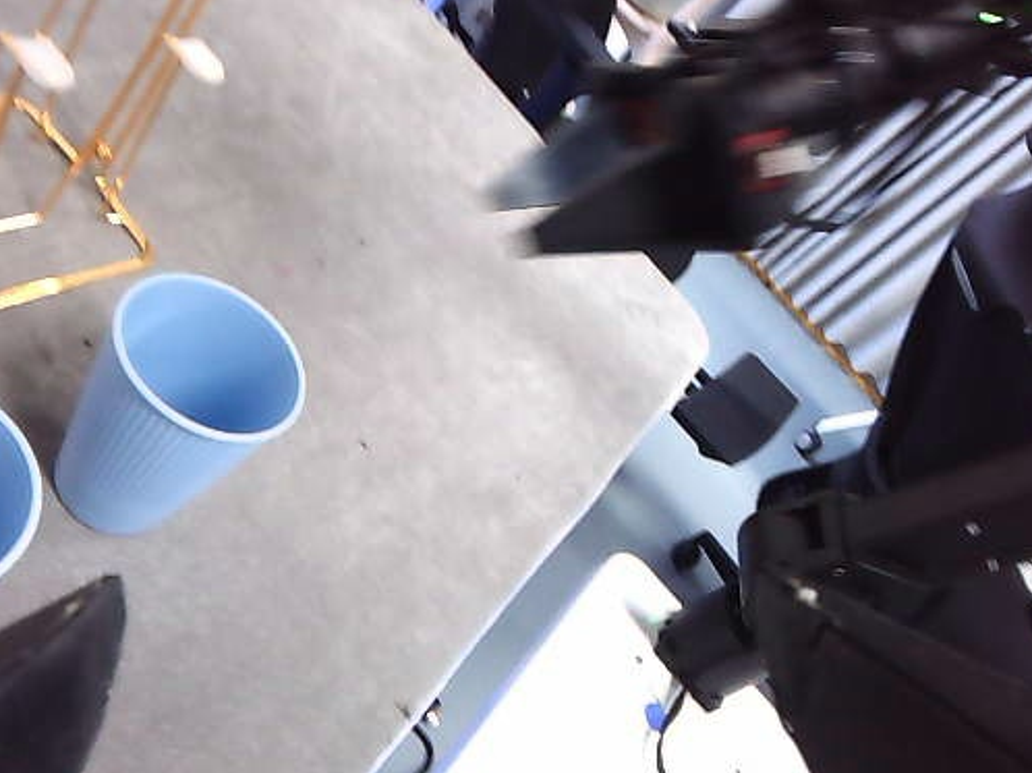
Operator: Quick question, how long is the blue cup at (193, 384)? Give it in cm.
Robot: About 11.8 cm.
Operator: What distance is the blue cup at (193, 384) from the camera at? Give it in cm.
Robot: Depth: 44.7 cm.
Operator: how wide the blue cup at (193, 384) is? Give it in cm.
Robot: It's about 7.6 cm across.
